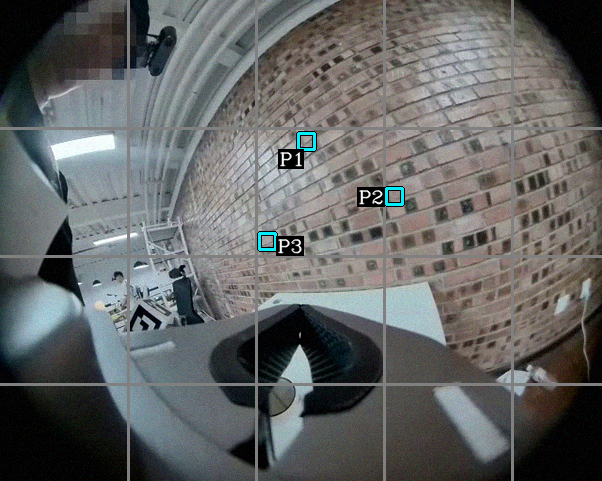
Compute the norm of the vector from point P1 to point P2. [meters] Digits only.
0.432
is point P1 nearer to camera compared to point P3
yes
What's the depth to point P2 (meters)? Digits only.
0.429
